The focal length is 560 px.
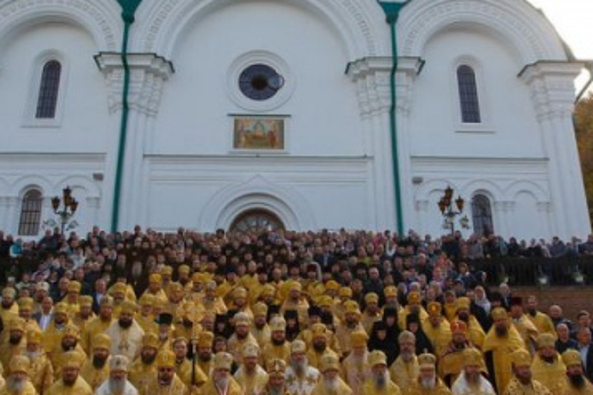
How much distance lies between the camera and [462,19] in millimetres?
19274

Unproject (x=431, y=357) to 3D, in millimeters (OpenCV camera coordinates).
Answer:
(1280, 1533, 5433)

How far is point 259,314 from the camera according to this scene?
765 centimetres

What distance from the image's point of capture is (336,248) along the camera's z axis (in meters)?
12.4

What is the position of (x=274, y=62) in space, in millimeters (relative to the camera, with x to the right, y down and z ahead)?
(-747, -4522, 18718)

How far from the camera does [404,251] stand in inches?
499

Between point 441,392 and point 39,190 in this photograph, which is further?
point 39,190

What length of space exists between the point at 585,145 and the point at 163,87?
29673 millimetres

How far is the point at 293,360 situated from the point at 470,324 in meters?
3.13

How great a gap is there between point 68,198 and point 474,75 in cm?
1353

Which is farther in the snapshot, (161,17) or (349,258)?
(161,17)

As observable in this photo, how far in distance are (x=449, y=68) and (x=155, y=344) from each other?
15.6 m

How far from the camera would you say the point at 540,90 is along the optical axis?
1850 cm

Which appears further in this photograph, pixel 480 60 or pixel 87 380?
pixel 480 60

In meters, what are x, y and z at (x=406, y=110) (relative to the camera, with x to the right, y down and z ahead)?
(3.43, -2.76, 17.88)

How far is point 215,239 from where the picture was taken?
1312 centimetres

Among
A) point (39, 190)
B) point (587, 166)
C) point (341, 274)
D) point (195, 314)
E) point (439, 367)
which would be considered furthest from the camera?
point (587, 166)

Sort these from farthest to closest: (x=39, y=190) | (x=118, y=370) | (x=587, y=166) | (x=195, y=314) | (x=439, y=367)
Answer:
(x=587, y=166) → (x=39, y=190) → (x=195, y=314) → (x=439, y=367) → (x=118, y=370)

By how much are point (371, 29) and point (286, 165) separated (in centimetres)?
549

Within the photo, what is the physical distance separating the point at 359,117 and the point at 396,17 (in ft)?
12.2

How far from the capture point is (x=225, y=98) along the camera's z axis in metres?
18.1

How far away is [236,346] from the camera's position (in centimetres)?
665

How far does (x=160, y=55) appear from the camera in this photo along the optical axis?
17626 millimetres
